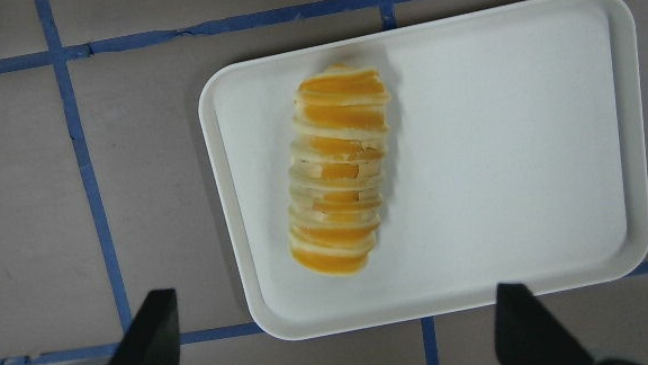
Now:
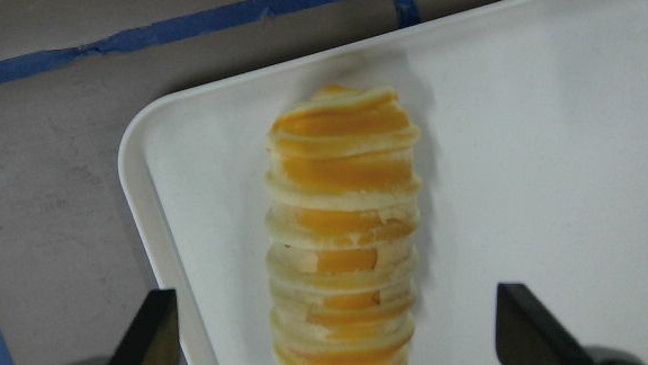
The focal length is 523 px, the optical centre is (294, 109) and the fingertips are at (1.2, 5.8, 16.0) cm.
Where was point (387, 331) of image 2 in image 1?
[362, 219]
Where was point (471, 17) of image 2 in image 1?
[429, 26]
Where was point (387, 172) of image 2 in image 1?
[368, 118]
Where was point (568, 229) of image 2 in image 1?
[486, 170]
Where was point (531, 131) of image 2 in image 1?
[464, 102]
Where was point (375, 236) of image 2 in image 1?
[358, 156]
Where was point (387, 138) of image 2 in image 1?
[369, 97]
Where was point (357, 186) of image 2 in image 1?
[349, 124]
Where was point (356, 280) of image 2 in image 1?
[344, 183]
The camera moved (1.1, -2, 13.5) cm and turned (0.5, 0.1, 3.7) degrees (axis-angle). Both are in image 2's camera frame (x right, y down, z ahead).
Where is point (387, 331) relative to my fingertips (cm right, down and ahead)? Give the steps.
Match in image 1: (362, 219)
Lens distortion: small
Corrected for the turn = (362, 219) rotated by (-0.5, -0.1, -3.7) degrees = (368, 219)
Parallax in y = 219 − 331 = -112 px
Pixels from centre = 219 − 109 = 110 px
Depth = (focal length × move down − pixels from centre × move ahead) / parallax = (523 × (-2) − 110 × 13.5) / (-112) = (-1046 − 1485) / (-112) = -2531 / (-112) = 22.6 cm
Right of the camera = (x − centre x) × depth / focal length = (387 − 294) × 22.6 / 523 = 4.0 cm
Down from the camera = (y − centre y) × depth / focal length = (331 − 109) × 22.6 / 523 = 9.6 cm
From the fingertips = (right, down, depth) − fingertips = (4.0, 9.6, 22.6) − (1.2, 5.8, 16.0) = (2.8, 3.8, 6.6) cm
Between the fingers? no
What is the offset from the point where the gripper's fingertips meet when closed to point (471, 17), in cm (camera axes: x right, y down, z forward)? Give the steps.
Match in image 1: (429, 26)
Lens distortion: small
Corrected for the turn = (429, 26) rotated by (-0.5, -0.1, -3.7) degrees = (422, 22)
Parallax in x = 422 − 471 = -49 px
Pixels from centre = 422 − 294 = 128 px
Depth = (focal length × move right − pixels from centre × move ahead) / parallax = (523 × 1.1 − 128 × 13.5) / (-49) = (575.3 − 1728) / (-49) = -1152.7 / (-49) = 23.5 cm
Right of the camera = (x − centre x) × depth / focal length = (471 − 294) × 23.5 / 523 = 8.0 cm
Down from the camera = (y − centre y) × depth / focal length = (17 − 109) × 23.5 / 523 = -4.1 cm
From the fingertips = (right, down, depth) − fingertips = (8.0, -4.1, 23.5) − (1.2, 5.8, 16.0) = (6.8, -9.9, 7.5) cm
Between the fingers? no
